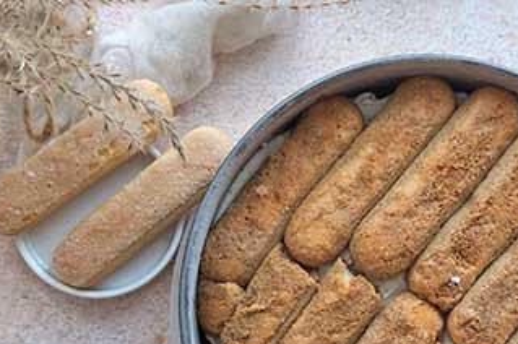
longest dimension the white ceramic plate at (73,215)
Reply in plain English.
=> That's around 87 millimeters.
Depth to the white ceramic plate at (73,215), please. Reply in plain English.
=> 881 millimeters or so.
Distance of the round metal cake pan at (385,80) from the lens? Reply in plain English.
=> It's 846 millimeters away.
